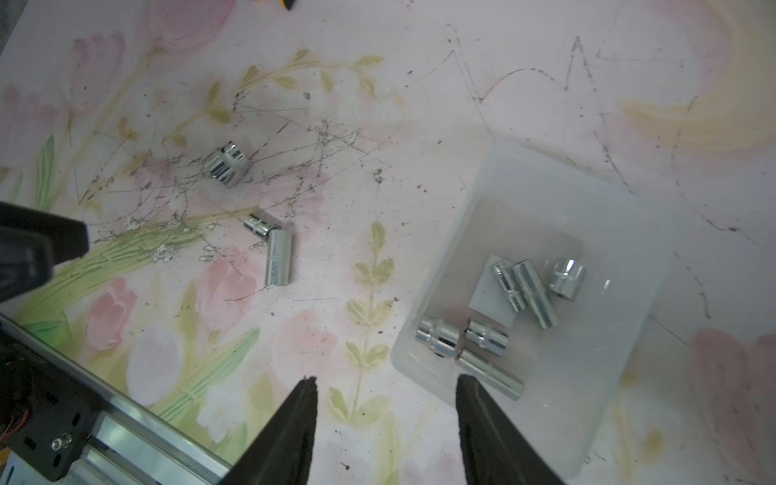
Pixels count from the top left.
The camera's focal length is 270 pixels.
If the storage box at (x=587, y=201) were pushed a little toward the left edge of the frame, would it get farther from the centre?
[A] no
[B] yes
A
Which side, right or left, should the arm veer to deliberately nudge the larger socket at (x=227, y=163)?
[A] left
[B] right
A
